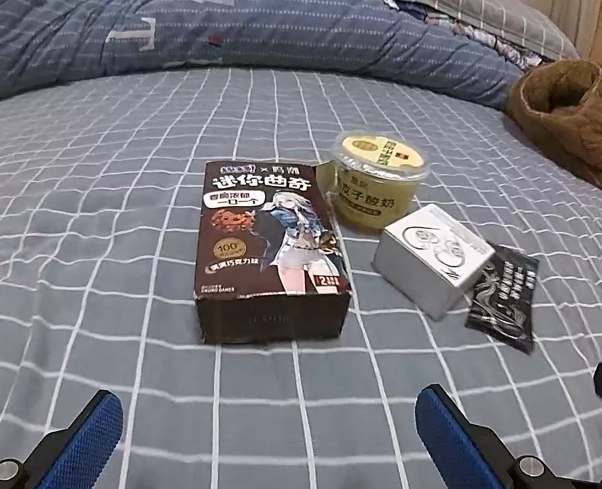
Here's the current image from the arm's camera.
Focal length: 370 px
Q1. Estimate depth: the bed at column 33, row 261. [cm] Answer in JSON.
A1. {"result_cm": 25.0}

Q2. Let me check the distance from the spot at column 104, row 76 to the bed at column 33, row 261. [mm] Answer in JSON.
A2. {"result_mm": 732}

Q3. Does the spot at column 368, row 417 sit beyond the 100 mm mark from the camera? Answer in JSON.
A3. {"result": true}

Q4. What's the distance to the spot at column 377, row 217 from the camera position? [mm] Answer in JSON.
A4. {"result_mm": 313}

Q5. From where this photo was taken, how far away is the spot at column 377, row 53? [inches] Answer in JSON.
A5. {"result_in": 30.9}

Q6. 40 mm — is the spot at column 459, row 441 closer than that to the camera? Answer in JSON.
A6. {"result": false}

